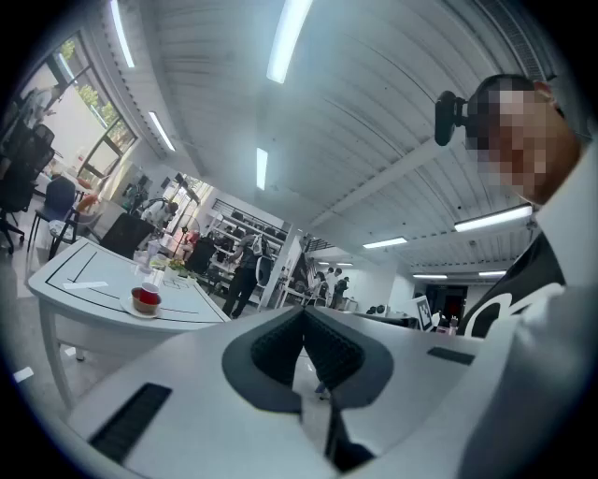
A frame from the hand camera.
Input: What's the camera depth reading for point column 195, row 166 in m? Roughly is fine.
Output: approx. 3.1 m
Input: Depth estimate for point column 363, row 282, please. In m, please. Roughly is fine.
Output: approx. 4.7 m
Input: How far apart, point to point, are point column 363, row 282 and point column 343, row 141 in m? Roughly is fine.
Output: approx. 4.5 m
